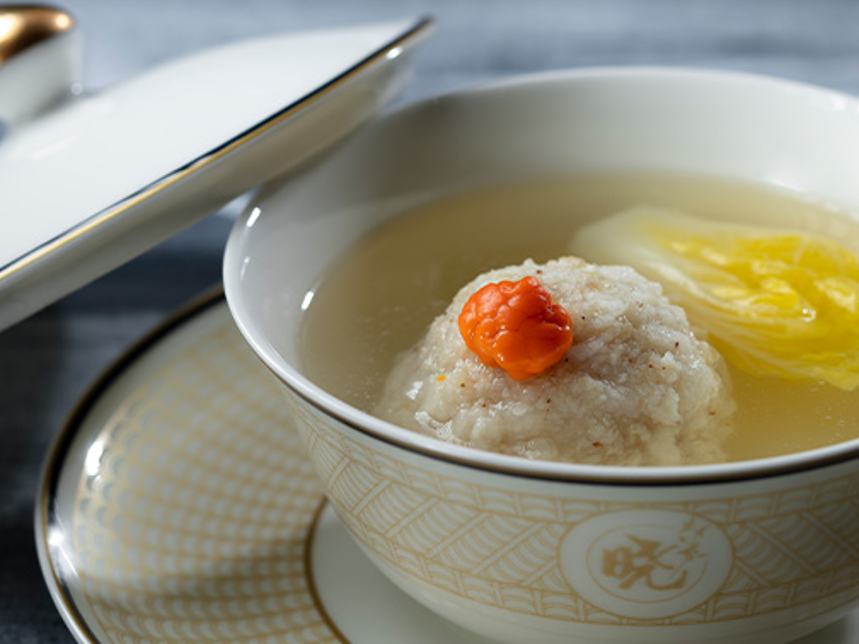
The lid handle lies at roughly thirty-three centimetres from the camera.
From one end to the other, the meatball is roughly five centimetres.
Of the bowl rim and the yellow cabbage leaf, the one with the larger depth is the yellow cabbage leaf.
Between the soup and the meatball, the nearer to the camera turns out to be the meatball.
